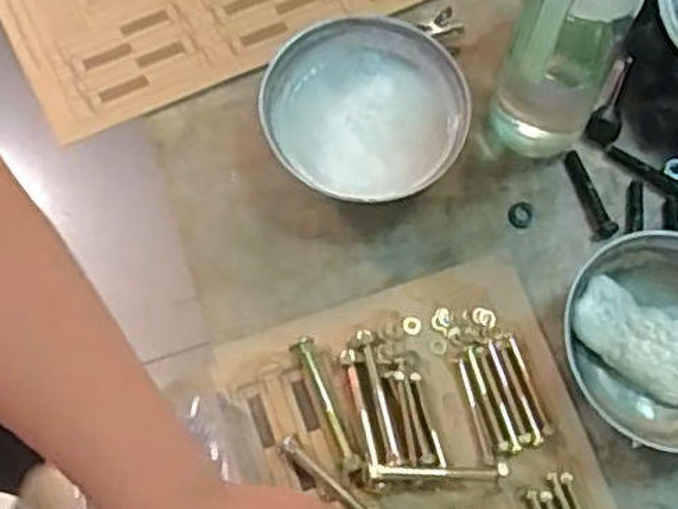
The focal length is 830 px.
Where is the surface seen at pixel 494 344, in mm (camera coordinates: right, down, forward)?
(111, 64, 577)

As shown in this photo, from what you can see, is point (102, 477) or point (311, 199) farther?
point (311, 199)

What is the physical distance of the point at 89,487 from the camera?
38.4 centimetres

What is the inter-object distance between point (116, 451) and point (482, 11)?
0.48 metres

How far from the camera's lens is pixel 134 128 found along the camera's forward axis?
65.1 cm

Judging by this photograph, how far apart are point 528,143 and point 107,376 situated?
1.266 ft

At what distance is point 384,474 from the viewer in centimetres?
52.7

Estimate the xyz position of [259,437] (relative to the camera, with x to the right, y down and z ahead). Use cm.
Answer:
(-5.3, 12.5, 56.0)

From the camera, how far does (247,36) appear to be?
679 mm

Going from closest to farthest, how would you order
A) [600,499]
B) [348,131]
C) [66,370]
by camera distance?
1. [66,370]
2. [600,499]
3. [348,131]

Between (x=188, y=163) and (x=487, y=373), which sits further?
(x=188, y=163)

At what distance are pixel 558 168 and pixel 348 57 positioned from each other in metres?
0.18

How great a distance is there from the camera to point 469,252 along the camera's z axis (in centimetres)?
60.3

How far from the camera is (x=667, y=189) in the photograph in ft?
2.06

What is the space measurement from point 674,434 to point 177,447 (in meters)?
0.34

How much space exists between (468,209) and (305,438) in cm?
21.3

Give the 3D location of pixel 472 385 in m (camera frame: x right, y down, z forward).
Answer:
(0.094, 0.093, 0.567)

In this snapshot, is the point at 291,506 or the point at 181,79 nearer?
the point at 291,506

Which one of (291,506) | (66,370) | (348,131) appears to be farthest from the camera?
(348,131)

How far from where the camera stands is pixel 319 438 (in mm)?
559

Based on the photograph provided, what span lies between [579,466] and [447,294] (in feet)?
0.50

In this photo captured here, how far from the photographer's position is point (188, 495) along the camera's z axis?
1.312 feet

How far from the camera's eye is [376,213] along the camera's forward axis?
629mm
